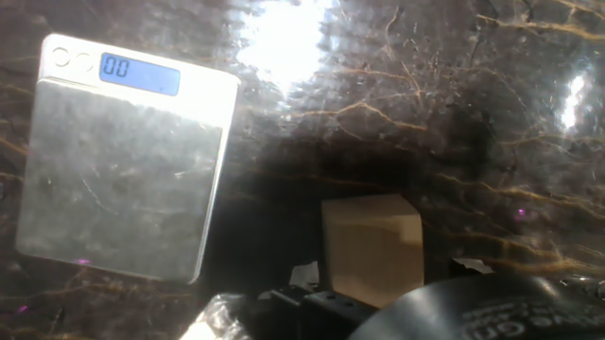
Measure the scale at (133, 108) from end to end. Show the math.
Physical size ~ 12.5 cm
Edges: (97, 267), (143, 53)
Size in the image = sqrt((143 - 97)**2 + (267 - 53)**2) = 219 px
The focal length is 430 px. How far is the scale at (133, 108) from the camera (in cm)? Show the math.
Depth = focal length * physical size / size in the image = 430 * 12.5 / 219 = 24.5 cm
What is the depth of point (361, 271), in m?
0.220
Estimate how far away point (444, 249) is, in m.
0.274
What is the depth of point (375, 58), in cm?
25.1
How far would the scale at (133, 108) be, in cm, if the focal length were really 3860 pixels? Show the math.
Depth = focal length * physical size / size in the image = 3860 * 12.5 / 219 = 220.3 cm
